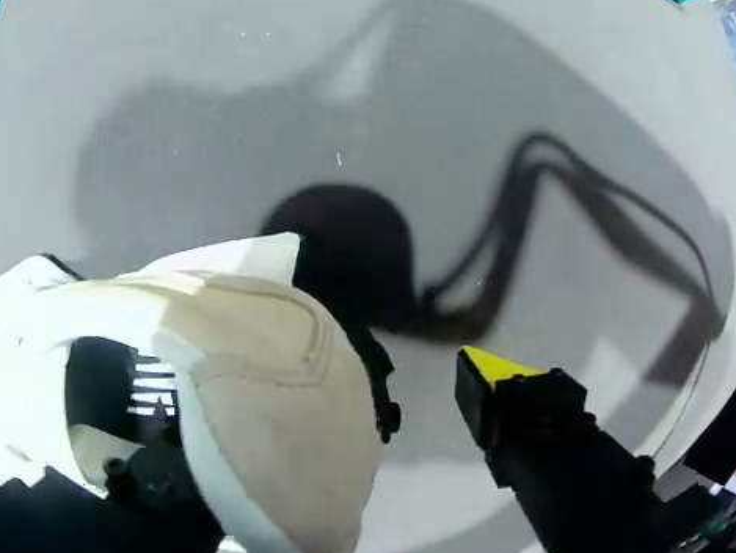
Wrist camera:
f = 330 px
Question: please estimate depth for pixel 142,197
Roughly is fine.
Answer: 5 inches

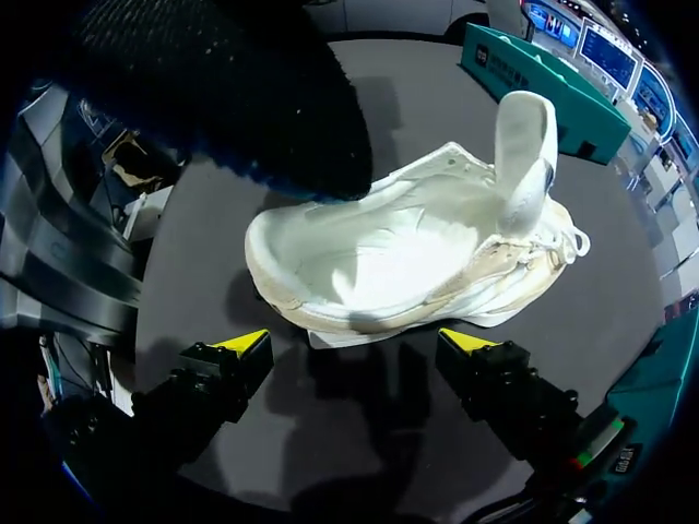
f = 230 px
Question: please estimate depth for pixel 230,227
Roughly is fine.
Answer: 10 inches

